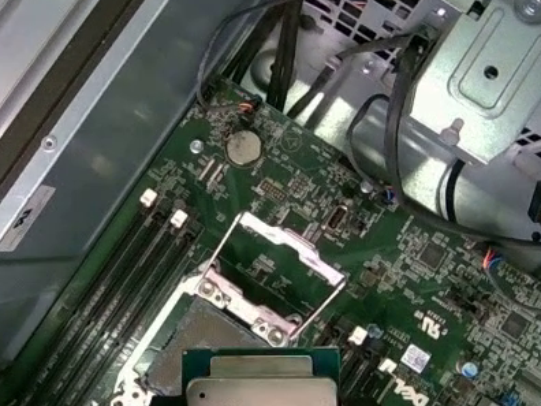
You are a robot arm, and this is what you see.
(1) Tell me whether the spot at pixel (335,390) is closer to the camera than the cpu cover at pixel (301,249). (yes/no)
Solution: yes
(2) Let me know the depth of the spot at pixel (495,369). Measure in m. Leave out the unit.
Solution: 0.313
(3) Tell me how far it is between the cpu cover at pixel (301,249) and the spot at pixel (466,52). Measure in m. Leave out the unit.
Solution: 0.114
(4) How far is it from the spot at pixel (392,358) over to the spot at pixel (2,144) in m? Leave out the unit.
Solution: 0.237
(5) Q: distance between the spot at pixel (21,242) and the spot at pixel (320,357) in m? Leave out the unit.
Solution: 0.127
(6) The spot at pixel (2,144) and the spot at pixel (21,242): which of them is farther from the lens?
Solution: spot at pixel (21,242)
